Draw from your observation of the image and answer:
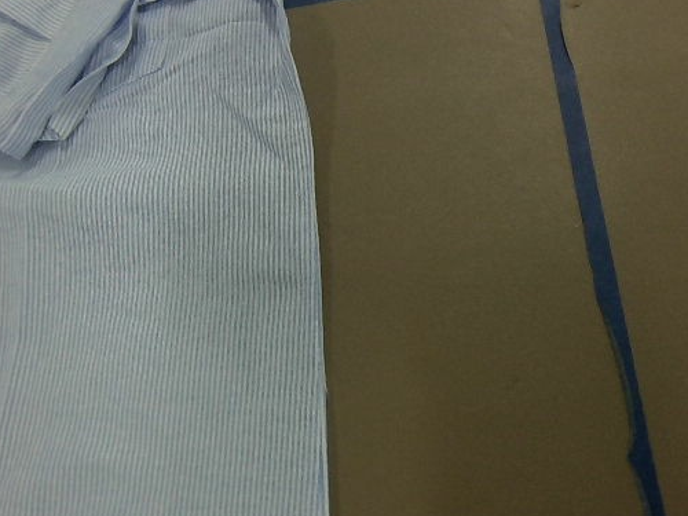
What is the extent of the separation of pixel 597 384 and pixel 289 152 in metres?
0.18

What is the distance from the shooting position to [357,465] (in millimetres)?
266

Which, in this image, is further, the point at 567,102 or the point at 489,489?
the point at 567,102

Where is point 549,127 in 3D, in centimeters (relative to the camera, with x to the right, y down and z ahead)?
(9.7, -6.2, 29.8)

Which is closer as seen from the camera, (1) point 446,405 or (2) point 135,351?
(1) point 446,405

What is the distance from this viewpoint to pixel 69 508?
11.17 inches

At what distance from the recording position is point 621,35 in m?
0.31

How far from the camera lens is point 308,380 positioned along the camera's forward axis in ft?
0.92

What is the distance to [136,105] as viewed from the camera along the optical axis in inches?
13.88

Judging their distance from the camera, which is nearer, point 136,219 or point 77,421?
point 77,421

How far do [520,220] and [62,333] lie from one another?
8.86 inches

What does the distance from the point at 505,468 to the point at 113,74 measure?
11.50 inches

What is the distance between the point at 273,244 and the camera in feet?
1.00

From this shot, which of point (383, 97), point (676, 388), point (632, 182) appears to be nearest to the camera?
point (676, 388)

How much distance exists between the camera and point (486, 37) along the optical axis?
322 mm

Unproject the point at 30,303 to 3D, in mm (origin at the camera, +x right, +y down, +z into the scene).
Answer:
(-156, 23, 322)

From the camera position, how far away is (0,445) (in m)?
0.30

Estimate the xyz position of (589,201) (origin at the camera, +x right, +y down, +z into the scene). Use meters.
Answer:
(0.110, -0.025, 0.282)

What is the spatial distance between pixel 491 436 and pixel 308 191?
0.461 feet

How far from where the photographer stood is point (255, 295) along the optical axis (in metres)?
0.30

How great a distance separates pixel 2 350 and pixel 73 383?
0.147 ft

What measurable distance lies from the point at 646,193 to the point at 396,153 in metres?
0.12

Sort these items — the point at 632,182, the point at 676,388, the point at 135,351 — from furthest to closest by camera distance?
the point at 135,351
the point at 632,182
the point at 676,388
